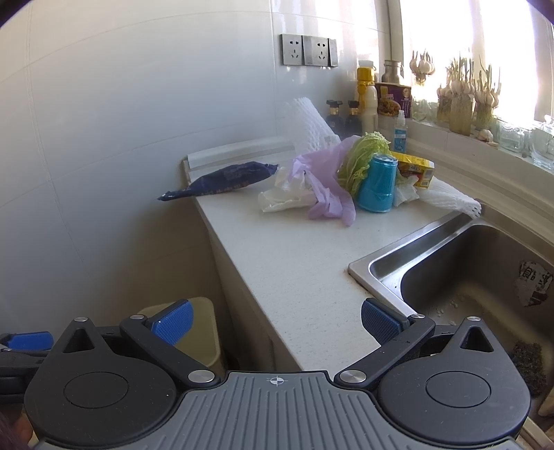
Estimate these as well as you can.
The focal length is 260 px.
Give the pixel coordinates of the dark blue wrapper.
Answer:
(221,179)
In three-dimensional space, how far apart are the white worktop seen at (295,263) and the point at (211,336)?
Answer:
around 0.466 m
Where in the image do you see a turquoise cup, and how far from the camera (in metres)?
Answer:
(378,183), 0.352 m
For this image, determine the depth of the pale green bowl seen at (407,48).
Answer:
can't see any pale green bowl
